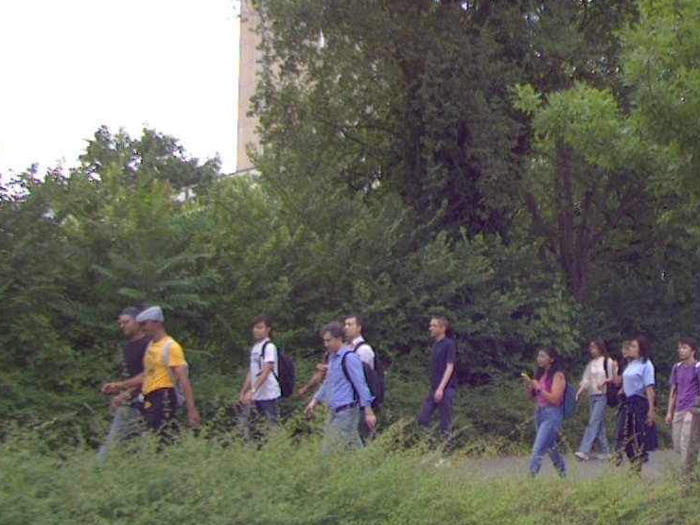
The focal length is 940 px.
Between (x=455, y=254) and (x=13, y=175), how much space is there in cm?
638

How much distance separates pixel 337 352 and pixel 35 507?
15.1 feet

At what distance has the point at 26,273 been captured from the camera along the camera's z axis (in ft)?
36.3

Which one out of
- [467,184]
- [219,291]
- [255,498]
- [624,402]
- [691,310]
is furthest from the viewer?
[691,310]

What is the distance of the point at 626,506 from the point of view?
5.96 m

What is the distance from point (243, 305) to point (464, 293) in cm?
395

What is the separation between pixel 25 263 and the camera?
12.2m

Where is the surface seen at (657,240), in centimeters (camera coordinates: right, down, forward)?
(600, -45, 1781)

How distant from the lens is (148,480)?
476 cm

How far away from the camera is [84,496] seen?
15.2ft

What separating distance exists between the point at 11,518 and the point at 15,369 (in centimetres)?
650

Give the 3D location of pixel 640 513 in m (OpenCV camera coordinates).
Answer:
(1.97, 1.63, 6.07)

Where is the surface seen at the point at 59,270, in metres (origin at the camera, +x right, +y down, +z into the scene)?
(-3.26, 0.12, 11.51)

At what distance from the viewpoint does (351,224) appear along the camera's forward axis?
46.1 ft

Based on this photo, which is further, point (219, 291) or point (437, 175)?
point (437, 175)

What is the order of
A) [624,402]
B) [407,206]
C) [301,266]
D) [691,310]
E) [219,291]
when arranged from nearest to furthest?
[624,402] < [219,291] < [301,266] < [407,206] < [691,310]

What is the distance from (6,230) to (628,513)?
8.33 meters

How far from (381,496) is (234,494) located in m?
0.95

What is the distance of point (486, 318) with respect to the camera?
13478mm

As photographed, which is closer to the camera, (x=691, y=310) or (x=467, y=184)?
(x=467, y=184)

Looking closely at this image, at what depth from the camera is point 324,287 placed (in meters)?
13.2

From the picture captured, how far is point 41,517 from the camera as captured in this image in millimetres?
4212

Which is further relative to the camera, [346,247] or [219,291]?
[346,247]
